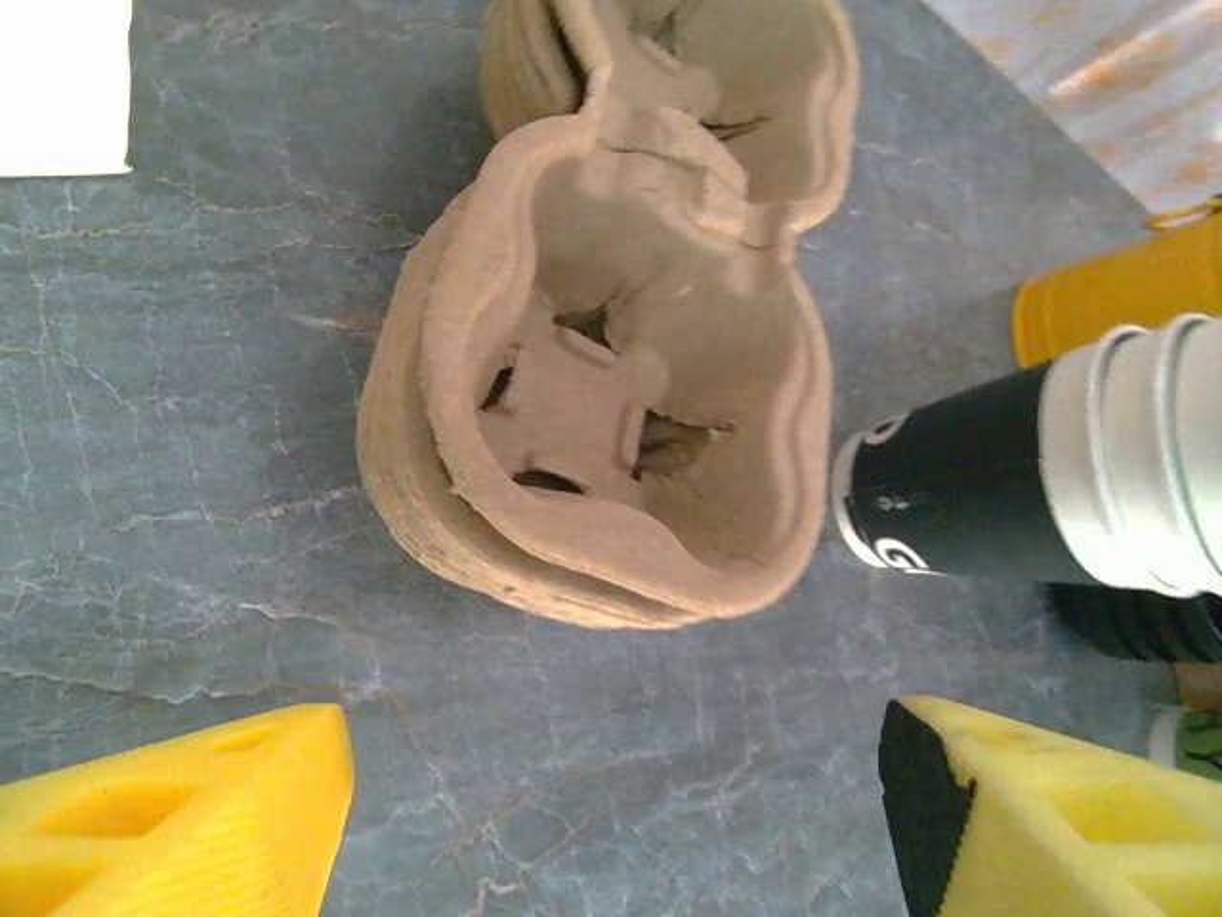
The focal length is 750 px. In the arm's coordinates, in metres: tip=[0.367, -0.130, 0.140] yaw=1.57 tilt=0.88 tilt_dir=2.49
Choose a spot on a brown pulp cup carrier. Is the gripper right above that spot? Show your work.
Brown pulp cup carrier: at (596, 405)
Going straight down, the gripper lands at: (328, 679)
Gap right in the image ≈ 0.056 m
Gap up in the image ≈ 0.073 m
Image right, in the arm's axes = (cos(yaw), sin(yaw)) = (cos(1.57), sin(1.57)) = (0.001, 1.000)
Image up, in the arm's axes = (-sin(yaw), cos(yaw)) = (-1.000, 0.001)
Move = gap right · image right + gap up · image up = 0.056 · (0.001, 1.000) + 0.073 · (-1.000, 0.001) = (-0.073, 0.056) m
New position = tip + move = (0.367, -0.130) + (-0.073, 0.056) = (0.294, -0.074) m
Distance to move = √((-0.073)² + 0.056²) = 0.092 m
Lined up (within 0.02 m)? 0.092 ≥ 0.02, so no
